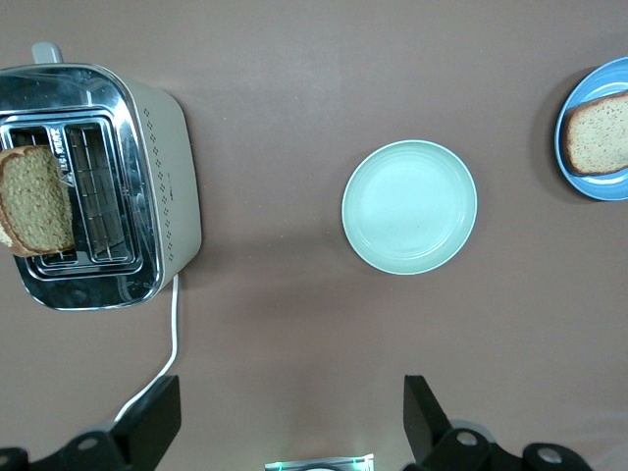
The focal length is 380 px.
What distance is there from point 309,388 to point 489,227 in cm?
39.2

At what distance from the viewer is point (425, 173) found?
55.8 centimetres

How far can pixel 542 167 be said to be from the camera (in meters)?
0.568

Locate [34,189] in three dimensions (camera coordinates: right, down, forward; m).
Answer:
(-0.275, -0.049, 0.366)

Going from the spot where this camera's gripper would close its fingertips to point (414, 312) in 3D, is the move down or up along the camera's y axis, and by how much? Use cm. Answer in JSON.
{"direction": "down", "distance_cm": 5.5}

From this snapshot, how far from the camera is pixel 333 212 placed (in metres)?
0.574

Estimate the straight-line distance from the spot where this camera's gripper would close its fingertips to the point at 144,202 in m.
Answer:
0.296

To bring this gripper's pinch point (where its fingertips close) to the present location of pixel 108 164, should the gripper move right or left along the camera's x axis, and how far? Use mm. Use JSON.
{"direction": "left", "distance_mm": 196}

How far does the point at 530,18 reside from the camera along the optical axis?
52.1cm

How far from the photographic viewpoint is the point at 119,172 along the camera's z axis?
0.375 meters

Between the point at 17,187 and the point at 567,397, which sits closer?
the point at 17,187

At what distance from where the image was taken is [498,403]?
65.9 centimetres

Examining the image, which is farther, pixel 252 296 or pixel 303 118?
pixel 252 296

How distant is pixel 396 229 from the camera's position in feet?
1.896

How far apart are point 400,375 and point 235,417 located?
0.961ft

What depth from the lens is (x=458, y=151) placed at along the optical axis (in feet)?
1.835

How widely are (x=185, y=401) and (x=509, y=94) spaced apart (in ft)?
2.302

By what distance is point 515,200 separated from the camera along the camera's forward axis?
1.898 feet

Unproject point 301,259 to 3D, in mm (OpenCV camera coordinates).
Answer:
(-24, 30, 590)

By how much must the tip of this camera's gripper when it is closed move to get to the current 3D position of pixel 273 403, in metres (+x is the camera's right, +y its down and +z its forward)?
(-0.065, 0.217, 0.482)

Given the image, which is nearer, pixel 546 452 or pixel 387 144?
pixel 546 452

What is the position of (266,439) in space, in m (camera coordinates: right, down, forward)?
(-0.089, 0.349, 0.662)

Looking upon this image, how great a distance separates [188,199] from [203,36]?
0.733 ft

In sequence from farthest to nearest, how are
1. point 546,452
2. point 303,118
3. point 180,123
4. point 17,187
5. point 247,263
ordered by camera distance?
point 247,263 → point 303,118 → point 180,123 → point 17,187 → point 546,452

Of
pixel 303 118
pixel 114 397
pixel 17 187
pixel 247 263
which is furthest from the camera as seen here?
pixel 114 397

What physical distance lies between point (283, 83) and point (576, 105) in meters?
0.420

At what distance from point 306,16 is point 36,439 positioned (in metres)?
0.805
